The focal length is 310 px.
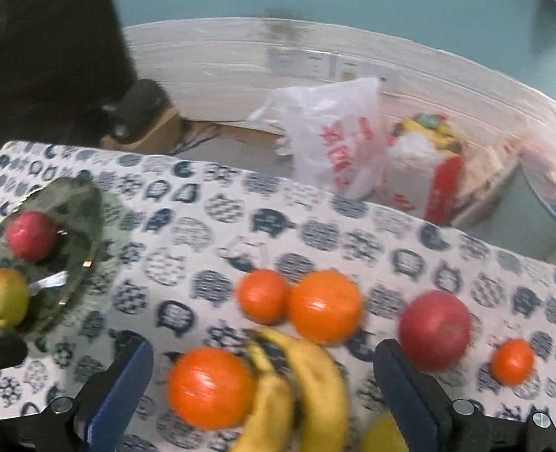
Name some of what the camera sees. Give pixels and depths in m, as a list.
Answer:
- bananas [277, 418]: 0.202 m

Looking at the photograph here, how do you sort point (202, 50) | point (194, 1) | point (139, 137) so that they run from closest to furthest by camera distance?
1. point (194, 1)
2. point (202, 50)
3. point (139, 137)

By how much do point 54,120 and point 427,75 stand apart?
3.245 feet

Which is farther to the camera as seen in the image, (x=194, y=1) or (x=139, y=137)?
(x=139, y=137)

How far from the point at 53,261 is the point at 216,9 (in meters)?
0.723

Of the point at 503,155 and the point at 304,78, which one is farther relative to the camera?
the point at 304,78

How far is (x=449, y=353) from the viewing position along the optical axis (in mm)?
209

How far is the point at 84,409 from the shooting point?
60 millimetres

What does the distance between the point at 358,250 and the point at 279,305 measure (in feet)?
0.346

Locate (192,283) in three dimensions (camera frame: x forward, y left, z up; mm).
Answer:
(288, 82, -55)

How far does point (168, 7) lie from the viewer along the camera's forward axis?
2.246ft

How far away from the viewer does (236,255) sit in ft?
1.016

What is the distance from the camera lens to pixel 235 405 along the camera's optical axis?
193 mm

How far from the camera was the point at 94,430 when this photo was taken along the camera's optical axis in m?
0.056

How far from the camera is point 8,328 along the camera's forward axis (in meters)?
0.244

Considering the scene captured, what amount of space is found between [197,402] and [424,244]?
0.864ft

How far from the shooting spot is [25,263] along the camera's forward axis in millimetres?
333

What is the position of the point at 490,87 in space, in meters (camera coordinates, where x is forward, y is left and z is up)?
(0.560, -0.506, 0.348)
